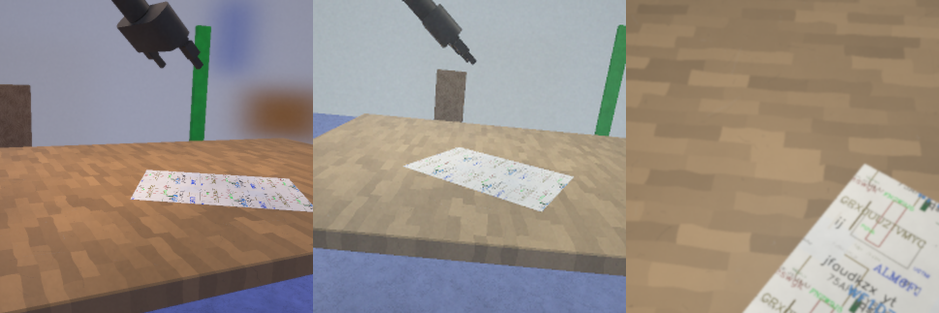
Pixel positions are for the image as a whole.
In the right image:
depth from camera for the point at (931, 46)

I'd say 53.6 cm.

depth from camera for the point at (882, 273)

I'd say 36.4 cm.

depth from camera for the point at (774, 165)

I'd say 43.2 cm.

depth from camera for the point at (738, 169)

I'd say 42.9 cm.

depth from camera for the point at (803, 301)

I'd say 34.8 cm.

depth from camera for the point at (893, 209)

I'd say 40.2 cm.

